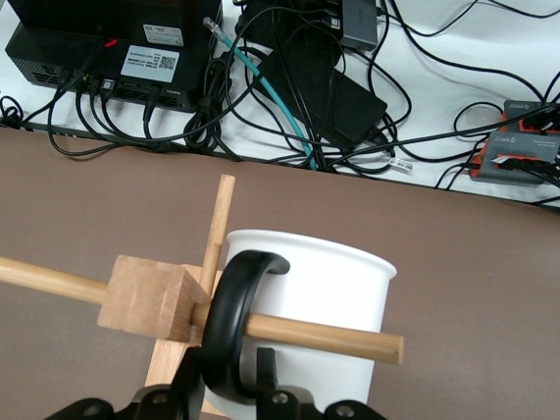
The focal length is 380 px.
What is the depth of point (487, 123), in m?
0.56
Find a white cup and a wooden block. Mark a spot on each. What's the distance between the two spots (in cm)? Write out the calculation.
White cup: at (335, 284), depth ≈ 16.9 cm
Wooden block: at (153, 294), depth ≈ 13.1 cm
Gap across the image ≈ 7.1 cm
Depth gap = 16.9 - 13.1 = 3.8 cm
Distance = sqrt(gap across the image^2 + depth gap^2) = sqrt(7.1^2 + 3.8^2) = 8.1 cm
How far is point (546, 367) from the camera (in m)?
0.45
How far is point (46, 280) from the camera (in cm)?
14.1
